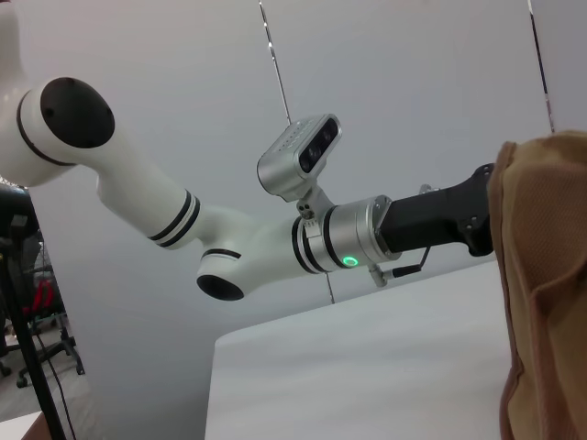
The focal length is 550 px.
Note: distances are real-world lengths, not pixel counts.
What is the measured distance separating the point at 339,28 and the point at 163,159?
33.5 centimetres

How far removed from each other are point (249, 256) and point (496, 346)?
0.893 ft

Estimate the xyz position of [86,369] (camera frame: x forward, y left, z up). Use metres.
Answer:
(0.842, 0.320, -0.223)

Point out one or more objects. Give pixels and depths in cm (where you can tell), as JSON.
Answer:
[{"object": "white table", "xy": [367, 368], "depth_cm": 59.8}, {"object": "khaki food bag", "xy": [540, 275], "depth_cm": 30.9}, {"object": "pale panelled wall", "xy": [413, 82], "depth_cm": 87.5}, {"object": "small green light", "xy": [349, 261], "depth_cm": 52.4}, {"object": "office chair", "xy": [68, 345]}]

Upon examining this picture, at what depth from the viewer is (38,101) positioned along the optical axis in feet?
1.477

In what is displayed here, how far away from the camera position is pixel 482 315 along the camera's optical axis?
673 mm

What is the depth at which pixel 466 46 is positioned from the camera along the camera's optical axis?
88.4 cm

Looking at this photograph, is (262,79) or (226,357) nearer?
(226,357)

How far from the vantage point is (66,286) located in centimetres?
82.9

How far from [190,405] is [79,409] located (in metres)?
1.952

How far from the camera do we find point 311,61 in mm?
852

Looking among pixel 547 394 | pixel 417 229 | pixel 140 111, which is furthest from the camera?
pixel 140 111

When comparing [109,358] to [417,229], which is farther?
[109,358]

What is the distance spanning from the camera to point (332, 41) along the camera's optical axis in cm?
85.4

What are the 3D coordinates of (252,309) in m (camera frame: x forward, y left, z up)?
(0.865, 0.073, -0.137)

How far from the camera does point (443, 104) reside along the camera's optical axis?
884mm

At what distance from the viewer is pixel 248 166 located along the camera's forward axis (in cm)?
85.3

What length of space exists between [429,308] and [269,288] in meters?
0.255
